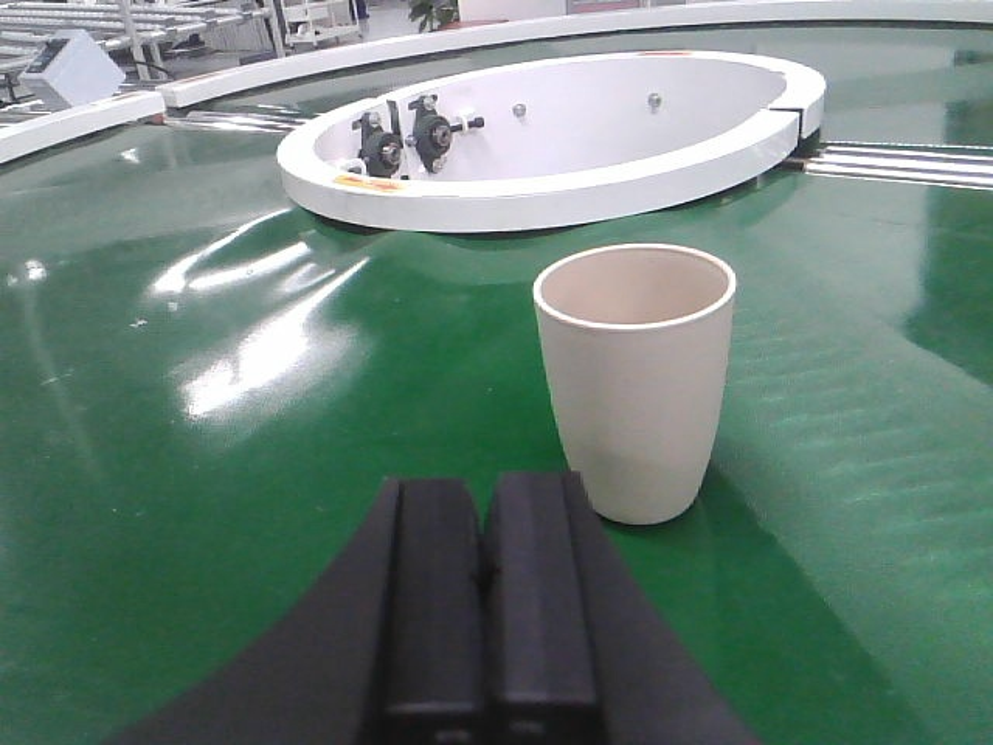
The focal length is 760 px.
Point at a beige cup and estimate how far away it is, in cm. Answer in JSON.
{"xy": [636, 377], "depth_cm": 28.0}
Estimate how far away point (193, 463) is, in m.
0.402
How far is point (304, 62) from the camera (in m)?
1.465
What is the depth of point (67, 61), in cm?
156.2
